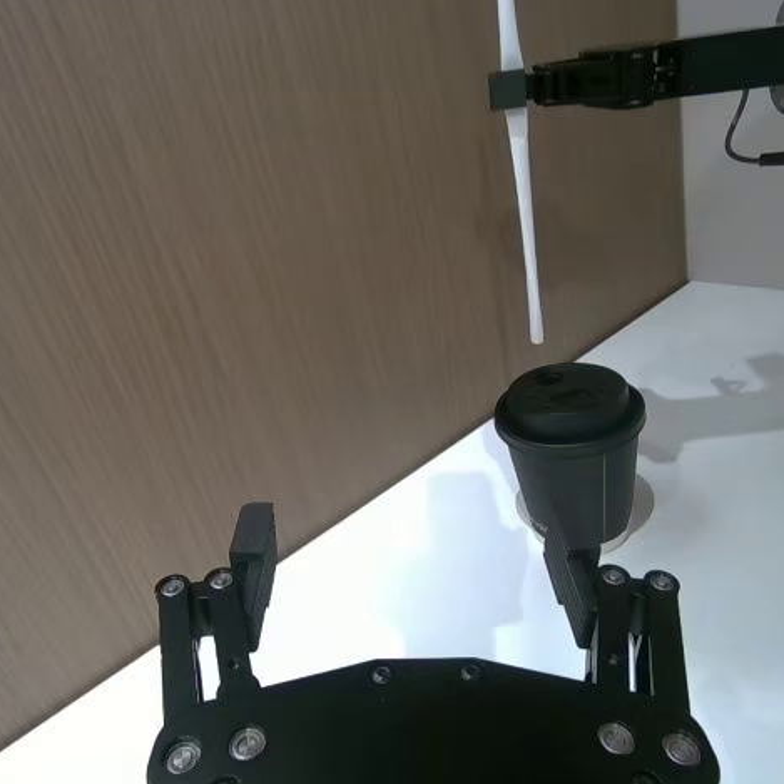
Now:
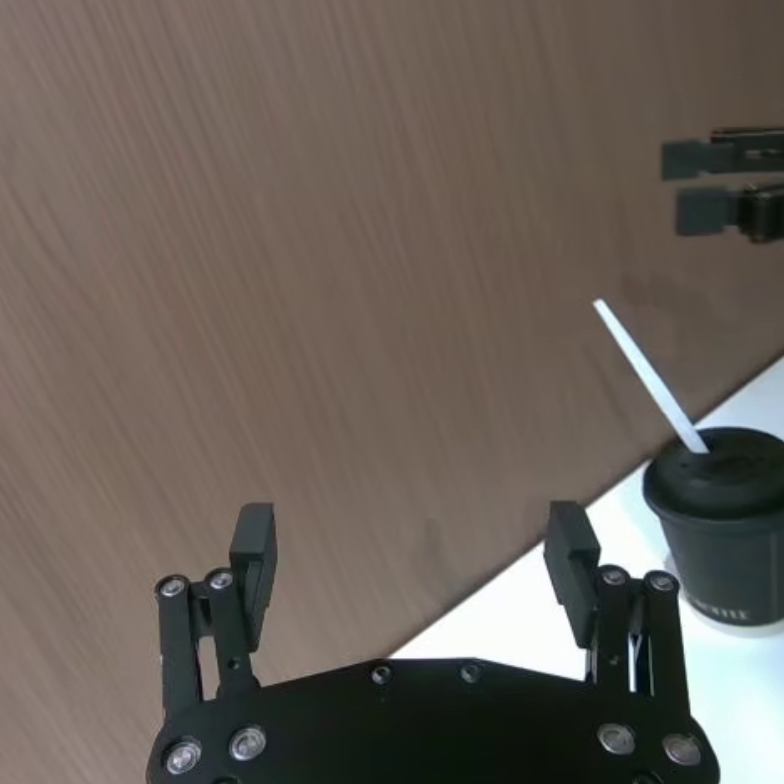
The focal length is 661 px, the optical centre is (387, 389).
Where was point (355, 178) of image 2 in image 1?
[222, 95]
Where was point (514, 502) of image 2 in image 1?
[381, 437]
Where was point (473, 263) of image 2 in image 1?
[345, 196]
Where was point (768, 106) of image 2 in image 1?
hidden
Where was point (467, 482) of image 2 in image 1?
[334, 415]
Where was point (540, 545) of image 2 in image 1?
[406, 480]
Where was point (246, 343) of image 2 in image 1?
[101, 258]
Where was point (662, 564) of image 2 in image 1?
[516, 494]
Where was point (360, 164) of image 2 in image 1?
[227, 81]
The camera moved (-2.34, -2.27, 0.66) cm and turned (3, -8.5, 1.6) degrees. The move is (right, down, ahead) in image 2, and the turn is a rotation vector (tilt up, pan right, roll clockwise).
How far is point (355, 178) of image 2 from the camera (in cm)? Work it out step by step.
Same point in image 1: (222, 95)
Lens distortion: small
Corrected for the turn = (222, 95) rotated by (-3, 8.5, -1.6) degrees = (318, 146)
Disparity in x = 318 - 355 = -37 px
Pixels from centre = 318 - 387 = -69 px
Depth = (focal length * move right - pixels from centre * move ahead) / disparity = (661 * (-2.34) - (-69) * 0.66) / (-37) = (-1546.74 - (-45.54)) / (-37) = -1501.2 / (-37) = 40.6 cm
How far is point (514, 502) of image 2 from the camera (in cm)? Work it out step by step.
Same point in image 1: (381, 437)
Lens distortion: small
Corrected for the turn = (381, 437) rotated by (-3, 8.5, -1.6) degrees = (482, 471)
Disparity in x = 482 - 514 = -32 px
Pixels from centre = 482 - 387 = 95 px
Depth = (focal length * move right - pixels from centre * move ahead) / disparity = (661 * (-2.34) - 95 * 0.66) / (-32) = (-1546.74 - 62.7) / (-32) = -1609.44 / (-32) = 50.3 cm
